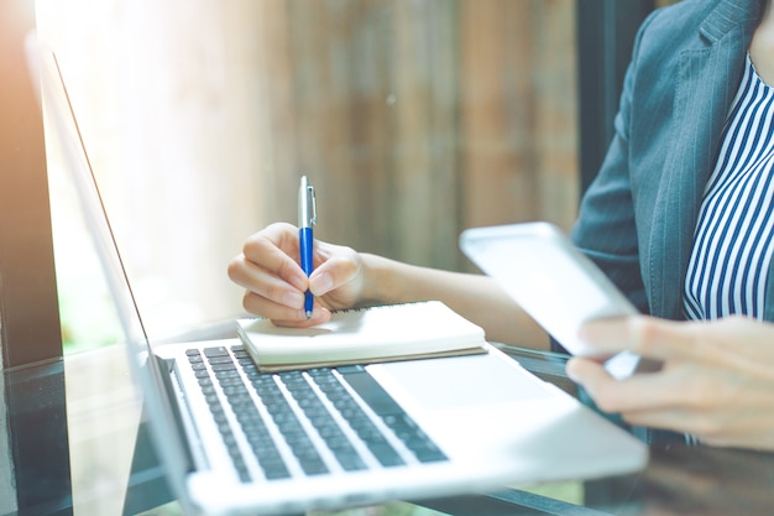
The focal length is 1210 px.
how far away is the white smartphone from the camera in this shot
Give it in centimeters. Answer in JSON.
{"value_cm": 64.6}
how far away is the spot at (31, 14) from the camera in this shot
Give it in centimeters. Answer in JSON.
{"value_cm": 93.4}
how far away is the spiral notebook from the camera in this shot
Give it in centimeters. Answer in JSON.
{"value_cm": 81.7}
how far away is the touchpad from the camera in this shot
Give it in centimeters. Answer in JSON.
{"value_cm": 73.7}
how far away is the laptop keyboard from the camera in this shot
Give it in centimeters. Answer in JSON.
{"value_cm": 67.0}
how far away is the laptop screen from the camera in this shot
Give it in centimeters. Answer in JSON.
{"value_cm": 73.8}
